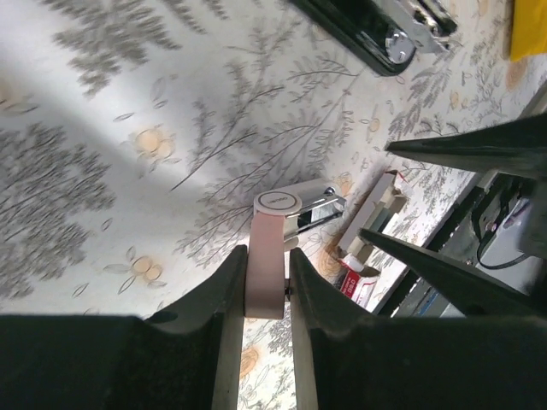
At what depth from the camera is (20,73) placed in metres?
0.11

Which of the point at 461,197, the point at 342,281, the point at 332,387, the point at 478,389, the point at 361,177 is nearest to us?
the point at 478,389

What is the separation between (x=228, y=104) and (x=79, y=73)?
6.2cm

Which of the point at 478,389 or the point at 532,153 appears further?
the point at 532,153

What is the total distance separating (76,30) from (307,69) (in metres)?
0.11

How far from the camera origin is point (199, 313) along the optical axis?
2.97 inches

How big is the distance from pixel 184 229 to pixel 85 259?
0.150 feet

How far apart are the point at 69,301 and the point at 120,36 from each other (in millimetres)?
114

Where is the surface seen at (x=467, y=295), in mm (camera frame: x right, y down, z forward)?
(79, 36, 137)

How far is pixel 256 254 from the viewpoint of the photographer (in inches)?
5.53

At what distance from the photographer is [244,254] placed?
13.3 cm

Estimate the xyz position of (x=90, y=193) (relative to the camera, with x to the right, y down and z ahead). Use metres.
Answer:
(-0.076, -0.007, 0.136)

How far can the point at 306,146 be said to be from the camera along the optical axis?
196 millimetres

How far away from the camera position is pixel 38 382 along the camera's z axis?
0.098 feet

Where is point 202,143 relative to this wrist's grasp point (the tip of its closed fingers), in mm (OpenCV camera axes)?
(-31, -50, 8)

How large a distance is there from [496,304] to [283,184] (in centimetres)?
11.8

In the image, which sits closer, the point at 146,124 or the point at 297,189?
the point at 146,124

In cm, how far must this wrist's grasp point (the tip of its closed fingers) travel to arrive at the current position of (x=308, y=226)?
4.9

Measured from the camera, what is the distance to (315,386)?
6.4 centimetres

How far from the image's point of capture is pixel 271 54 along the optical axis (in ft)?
0.53

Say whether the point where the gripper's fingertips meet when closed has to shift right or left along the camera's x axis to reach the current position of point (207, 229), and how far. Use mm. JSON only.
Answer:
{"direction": "left", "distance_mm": 32}

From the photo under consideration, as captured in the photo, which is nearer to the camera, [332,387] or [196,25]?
[332,387]

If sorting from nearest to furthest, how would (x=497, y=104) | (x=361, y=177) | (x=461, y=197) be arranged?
(x=361, y=177) < (x=497, y=104) < (x=461, y=197)

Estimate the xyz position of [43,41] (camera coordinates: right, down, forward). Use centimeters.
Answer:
(-7.8, -5.6, 11.0)

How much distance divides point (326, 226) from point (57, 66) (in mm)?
177

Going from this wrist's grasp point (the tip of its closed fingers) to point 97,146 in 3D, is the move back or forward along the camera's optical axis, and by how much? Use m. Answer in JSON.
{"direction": "back", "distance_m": 0.018}

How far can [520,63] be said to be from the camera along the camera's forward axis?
319 mm
